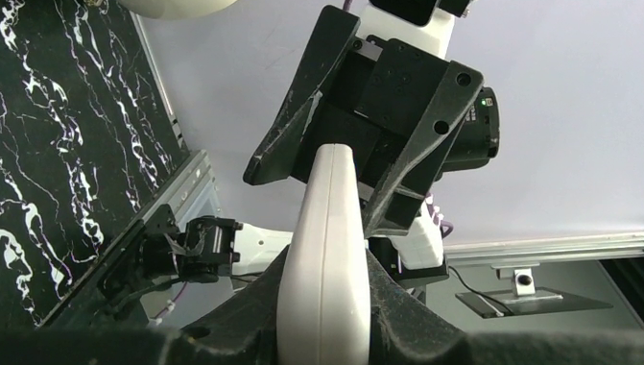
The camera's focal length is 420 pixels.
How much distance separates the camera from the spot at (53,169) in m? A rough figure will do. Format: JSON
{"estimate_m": 0.48}
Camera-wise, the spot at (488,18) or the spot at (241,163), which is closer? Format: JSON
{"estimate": "spot at (488,18)"}
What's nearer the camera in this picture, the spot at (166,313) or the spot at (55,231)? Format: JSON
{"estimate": "spot at (55,231)"}
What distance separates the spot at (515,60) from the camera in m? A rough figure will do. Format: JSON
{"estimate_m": 0.69}
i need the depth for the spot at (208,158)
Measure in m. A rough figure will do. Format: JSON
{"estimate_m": 0.86}
